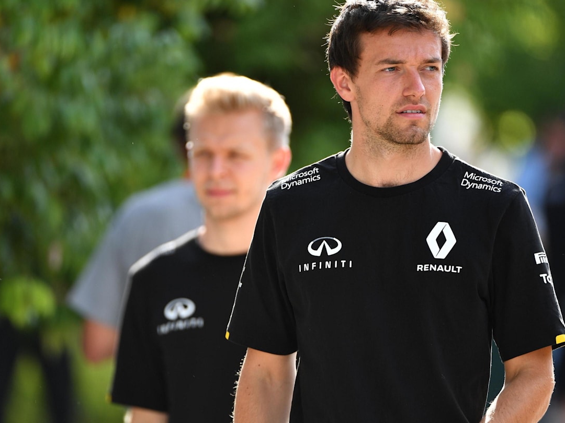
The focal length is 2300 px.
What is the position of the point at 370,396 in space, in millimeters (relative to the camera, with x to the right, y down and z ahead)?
(218, 461, 5711)

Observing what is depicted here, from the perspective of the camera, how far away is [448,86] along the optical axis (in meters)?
23.9

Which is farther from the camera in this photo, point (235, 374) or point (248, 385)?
point (235, 374)

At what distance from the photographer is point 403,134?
19.1 feet

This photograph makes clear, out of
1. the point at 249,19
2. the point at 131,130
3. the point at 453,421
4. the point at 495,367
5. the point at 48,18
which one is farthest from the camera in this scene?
the point at 249,19

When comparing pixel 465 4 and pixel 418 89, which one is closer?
pixel 418 89

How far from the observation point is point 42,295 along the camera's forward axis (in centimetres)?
1261

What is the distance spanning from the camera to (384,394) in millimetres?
5687

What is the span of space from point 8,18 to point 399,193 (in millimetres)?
5572

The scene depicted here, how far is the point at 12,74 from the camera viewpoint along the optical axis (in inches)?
467

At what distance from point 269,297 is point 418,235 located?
66cm

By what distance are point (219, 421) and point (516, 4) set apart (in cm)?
1504

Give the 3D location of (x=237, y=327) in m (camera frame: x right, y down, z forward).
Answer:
(-0.12, 0.32, 6.35)

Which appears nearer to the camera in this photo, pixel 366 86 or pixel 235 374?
pixel 366 86

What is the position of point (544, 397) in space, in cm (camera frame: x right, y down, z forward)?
(64, 45, 561)

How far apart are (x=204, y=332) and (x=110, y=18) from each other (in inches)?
213

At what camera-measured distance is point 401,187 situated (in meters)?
5.82

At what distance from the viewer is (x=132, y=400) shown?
8.23 m

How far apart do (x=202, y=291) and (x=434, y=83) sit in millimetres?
2408

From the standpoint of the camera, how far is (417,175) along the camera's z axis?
19.2ft

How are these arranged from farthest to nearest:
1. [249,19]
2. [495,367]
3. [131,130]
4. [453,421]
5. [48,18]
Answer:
[249,19] > [131,130] > [48,18] > [495,367] > [453,421]

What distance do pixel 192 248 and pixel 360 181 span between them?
8.18 ft

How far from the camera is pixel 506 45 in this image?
96.0 feet
